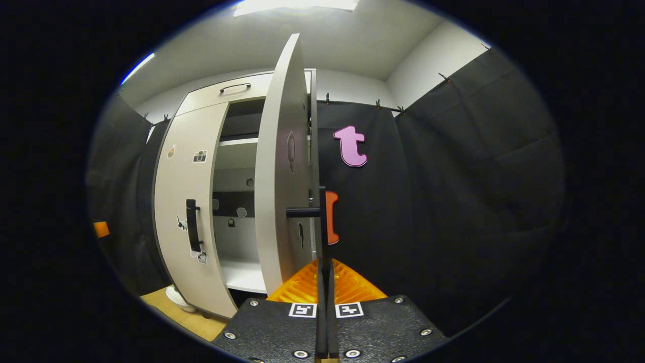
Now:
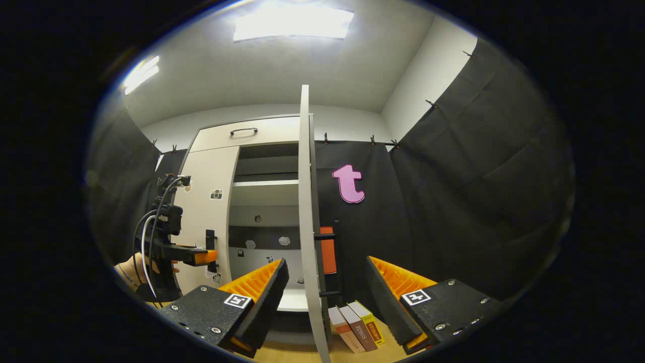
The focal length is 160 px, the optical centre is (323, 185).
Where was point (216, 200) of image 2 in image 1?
[200, 163]
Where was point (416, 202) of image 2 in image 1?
[421, 173]
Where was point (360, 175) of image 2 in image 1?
[363, 138]
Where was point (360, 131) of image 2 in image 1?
[364, 96]
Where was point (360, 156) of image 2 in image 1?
[364, 118]
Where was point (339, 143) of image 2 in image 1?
[342, 104]
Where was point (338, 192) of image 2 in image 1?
[339, 153]
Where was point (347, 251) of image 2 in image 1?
[346, 220]
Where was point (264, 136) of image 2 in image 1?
[258, 90]
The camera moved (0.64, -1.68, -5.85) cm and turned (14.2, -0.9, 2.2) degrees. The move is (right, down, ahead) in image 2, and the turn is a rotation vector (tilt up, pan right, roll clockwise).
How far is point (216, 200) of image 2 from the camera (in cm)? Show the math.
Match in image 1: (200, 163)
Lens distortion: too large to triangulate
Depth ≈ 31.4 cm
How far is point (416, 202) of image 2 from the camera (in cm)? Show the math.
Match in image 1: (421, 173)
Lens distortion: too large to triangulate
Depth ≈ 76.9 cm
